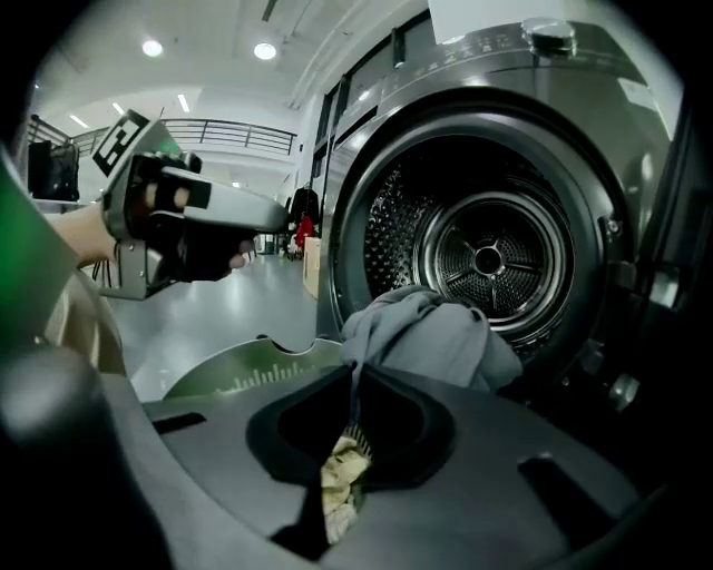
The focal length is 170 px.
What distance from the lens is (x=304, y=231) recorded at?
2975 millimetres

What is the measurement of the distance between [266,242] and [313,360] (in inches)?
172.18

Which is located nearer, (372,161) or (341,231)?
(372,161)

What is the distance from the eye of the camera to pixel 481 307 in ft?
1.691

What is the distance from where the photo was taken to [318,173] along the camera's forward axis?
3618 mm

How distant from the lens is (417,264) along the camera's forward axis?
2.258 ft

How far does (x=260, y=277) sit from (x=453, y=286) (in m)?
1.994

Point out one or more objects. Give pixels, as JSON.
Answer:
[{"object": "grey garment", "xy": [429, 333]}]

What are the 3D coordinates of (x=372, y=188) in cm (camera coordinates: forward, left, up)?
(31.2, -3.5, 18.5)

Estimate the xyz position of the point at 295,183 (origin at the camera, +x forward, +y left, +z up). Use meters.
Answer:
(3.903, 1.563, 2.564)

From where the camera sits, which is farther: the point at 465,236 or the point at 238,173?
the point at 238,173

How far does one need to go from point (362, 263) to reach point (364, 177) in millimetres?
201

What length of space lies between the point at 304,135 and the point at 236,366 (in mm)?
5136

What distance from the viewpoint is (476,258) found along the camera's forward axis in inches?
20.76

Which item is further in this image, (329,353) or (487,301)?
(487,301)

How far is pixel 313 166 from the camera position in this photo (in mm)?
3643

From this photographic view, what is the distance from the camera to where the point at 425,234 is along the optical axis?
0.647 m

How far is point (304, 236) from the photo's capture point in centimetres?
297.2
